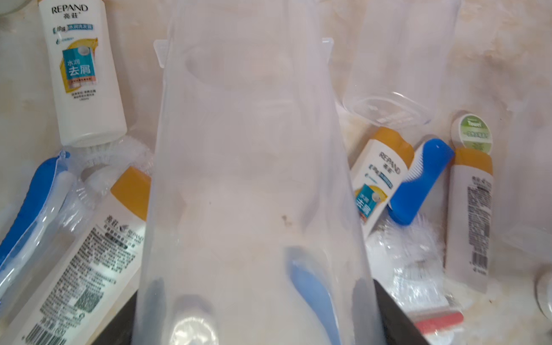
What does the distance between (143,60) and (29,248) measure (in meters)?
0.143

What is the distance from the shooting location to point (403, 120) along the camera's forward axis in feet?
0.825

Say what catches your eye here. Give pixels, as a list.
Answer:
- pale disc (192, 340)
- clear canister (240, 137)

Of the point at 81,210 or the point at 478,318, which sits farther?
the point at 478,318

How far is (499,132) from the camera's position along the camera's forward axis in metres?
0.338

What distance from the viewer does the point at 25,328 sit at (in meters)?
0.160

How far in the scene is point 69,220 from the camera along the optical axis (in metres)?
0.187

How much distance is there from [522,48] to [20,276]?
56.3 cm

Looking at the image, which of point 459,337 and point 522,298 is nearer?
point 459,337

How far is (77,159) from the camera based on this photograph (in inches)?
7.54

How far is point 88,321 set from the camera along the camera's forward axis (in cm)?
17.1

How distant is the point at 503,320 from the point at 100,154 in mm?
386

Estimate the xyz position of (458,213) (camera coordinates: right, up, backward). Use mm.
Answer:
(166, -33, -281)

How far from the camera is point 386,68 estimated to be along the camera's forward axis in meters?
0.233

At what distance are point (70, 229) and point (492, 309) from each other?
37.1cm

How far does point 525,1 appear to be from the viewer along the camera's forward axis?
15.62 inches

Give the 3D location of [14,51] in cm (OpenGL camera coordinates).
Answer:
(-19.0, 8.2, -18.4)

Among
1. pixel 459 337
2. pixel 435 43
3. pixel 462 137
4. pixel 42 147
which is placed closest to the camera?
pixel 42 147
